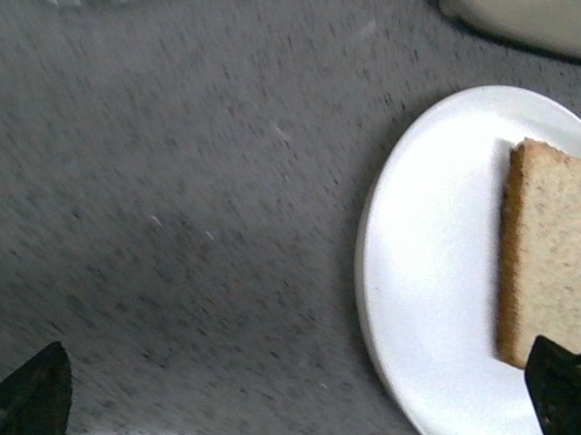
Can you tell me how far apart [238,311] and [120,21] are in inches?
4.83

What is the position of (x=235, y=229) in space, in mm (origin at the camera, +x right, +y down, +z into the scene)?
(-22, 5, 221)

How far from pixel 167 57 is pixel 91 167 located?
0.185ft

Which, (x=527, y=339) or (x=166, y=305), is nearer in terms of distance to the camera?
(x=166, y=305)

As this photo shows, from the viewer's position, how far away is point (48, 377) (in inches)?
3.38

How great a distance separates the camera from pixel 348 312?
237 mm

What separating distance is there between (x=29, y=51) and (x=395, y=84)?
0.164m

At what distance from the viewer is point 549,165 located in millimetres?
279

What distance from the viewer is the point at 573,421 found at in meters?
0.089

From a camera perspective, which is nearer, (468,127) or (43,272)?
(43,272)

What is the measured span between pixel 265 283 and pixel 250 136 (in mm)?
62

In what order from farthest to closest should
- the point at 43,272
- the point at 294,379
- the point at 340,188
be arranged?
the point at 340,188 > the point at 294,379 > the point at 43,272

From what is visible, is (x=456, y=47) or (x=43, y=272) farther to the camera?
(x=456, y=47)

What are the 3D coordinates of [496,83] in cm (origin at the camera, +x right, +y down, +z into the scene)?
(10.7, -7.0, 30.5)

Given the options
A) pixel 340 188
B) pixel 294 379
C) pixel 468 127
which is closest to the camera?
pixel 294 379

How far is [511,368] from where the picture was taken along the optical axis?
0.261 meters

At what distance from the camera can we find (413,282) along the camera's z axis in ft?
0.813

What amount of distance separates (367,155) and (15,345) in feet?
0.550

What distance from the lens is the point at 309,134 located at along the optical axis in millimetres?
246

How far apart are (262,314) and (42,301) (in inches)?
3.30

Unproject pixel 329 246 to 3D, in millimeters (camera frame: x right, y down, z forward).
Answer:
(16, 13, 239)

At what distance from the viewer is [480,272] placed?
0.874ft

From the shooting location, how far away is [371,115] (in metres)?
0.264
